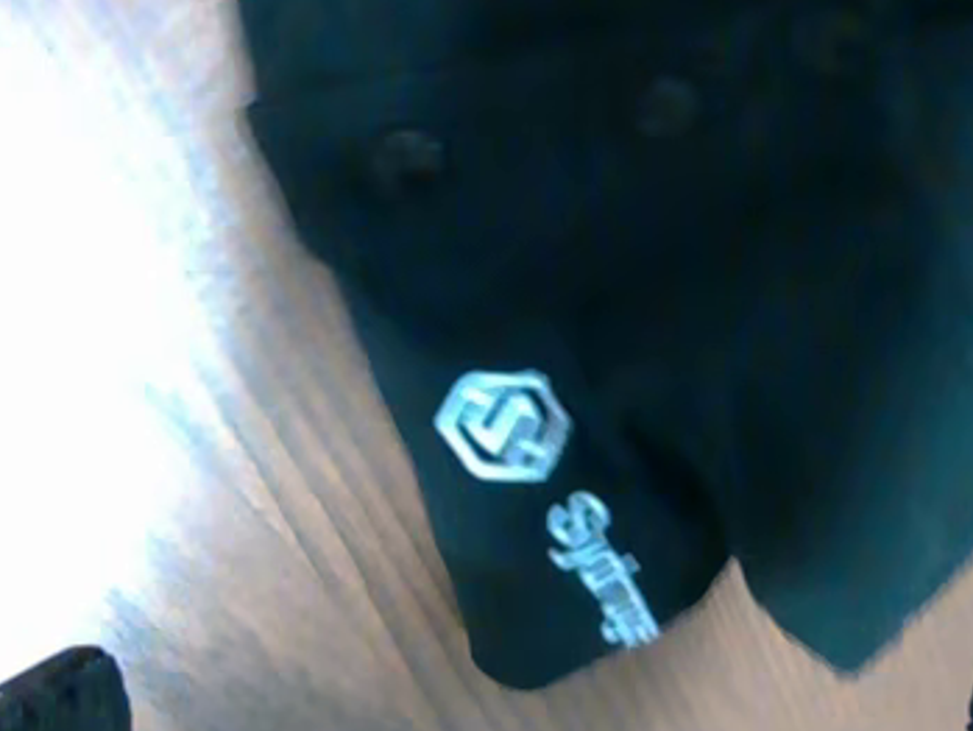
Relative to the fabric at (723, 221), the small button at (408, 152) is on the left in the image.
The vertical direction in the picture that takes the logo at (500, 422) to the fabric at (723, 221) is up.
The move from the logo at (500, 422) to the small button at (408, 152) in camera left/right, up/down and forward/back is 1.7 cm left, 5.0 cm up and 0.8 cm back.
